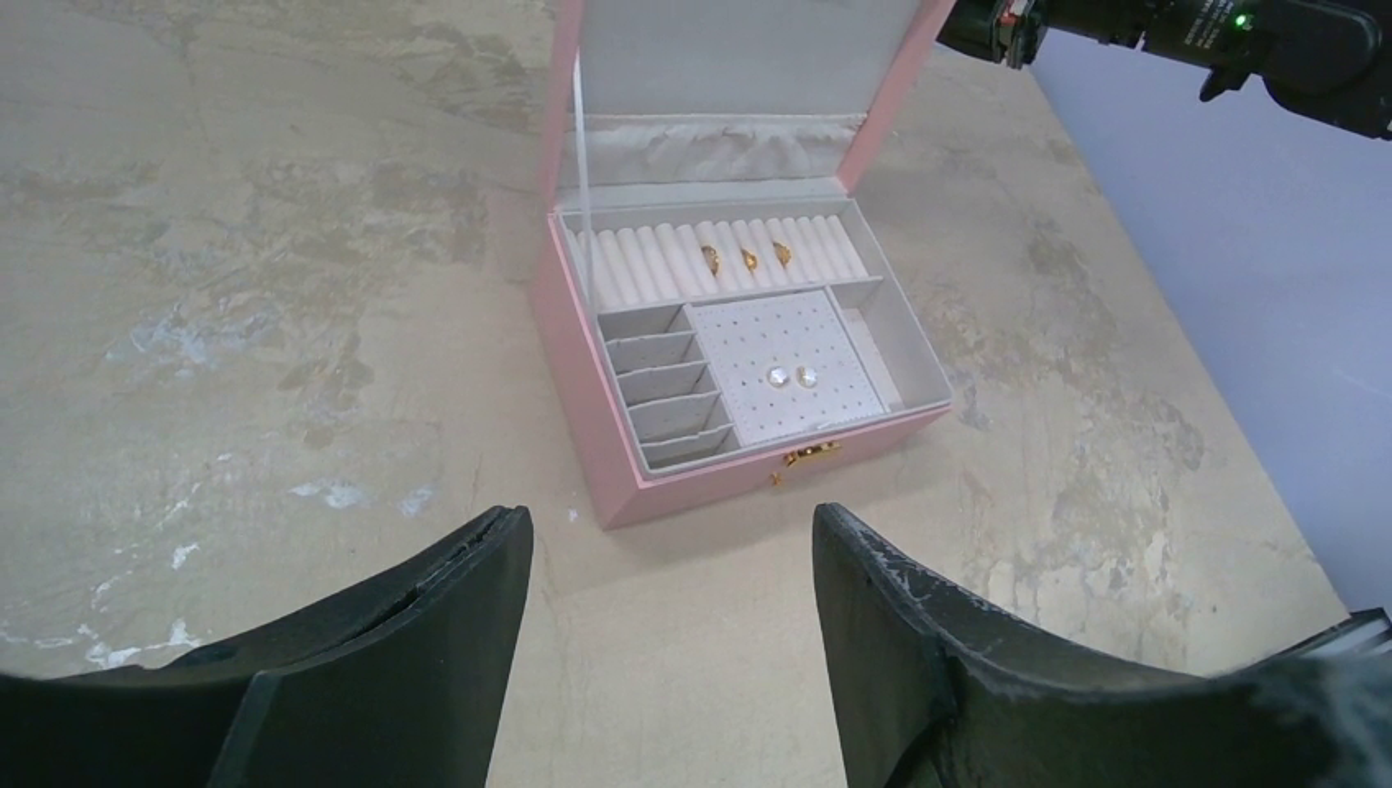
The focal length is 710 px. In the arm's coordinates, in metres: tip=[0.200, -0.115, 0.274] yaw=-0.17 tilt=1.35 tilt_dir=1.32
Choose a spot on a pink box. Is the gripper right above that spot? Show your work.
Pink box: pixel (746, 368)
Going straight down, the gripper lands at: (507, 681)
Gap right in the image ~ 0.105 m
Gap up in the image ~ 0.169 m
Image right, in the arm's axes = (cos(yaw), sin(yaw)) = (cos(-0.17), sin(-0.17)) = (0.986, -0.169)
Image up, in the arm's axes = (-sin(yaw), cos(yaw)) = (0.169, 0.986)
Move = gap right * image right + gap up * image up = 0.105 * (0.986, -0.169) + 0.169 * (0.169, 0.986) = (0.132, 0.149) m
Goal = tip + move = (0.200, -0.115) + (0.132, 0.149) = (0.332, 0.034) m
Length of the move = sqrt(0.132**2 + 0.149**2) = 0.199 m
Lined up (within 0.02 m)? 0.199 >= 0.02, so no
